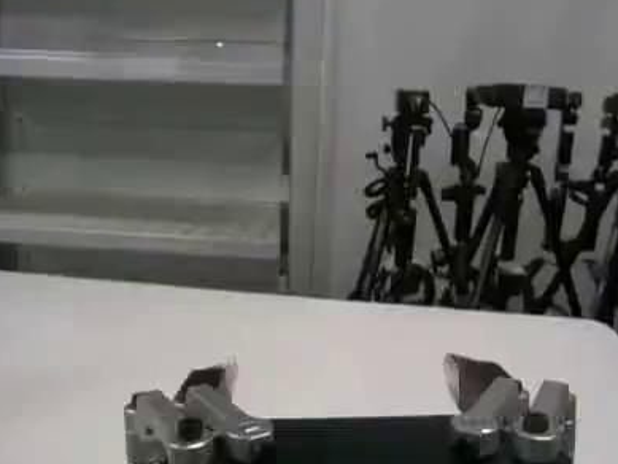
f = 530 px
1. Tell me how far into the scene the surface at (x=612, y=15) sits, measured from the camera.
I'd estimate 4.8 feet.
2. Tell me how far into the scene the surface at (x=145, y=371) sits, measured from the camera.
I'd estimate 1.6 feet.
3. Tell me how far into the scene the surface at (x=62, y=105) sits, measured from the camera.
I'd estimate 5.0 feet.
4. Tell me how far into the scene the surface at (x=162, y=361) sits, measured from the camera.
I'd estimate 1.6 feet.
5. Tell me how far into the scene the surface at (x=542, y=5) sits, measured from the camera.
I'd estimate 4.8 feet.
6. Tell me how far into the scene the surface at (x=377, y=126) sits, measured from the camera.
I'd estimate 5.1 feet.
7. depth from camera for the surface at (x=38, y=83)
Depth: 5.0 feet.
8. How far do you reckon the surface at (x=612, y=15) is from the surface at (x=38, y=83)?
Around 5.3 feet, point to point.
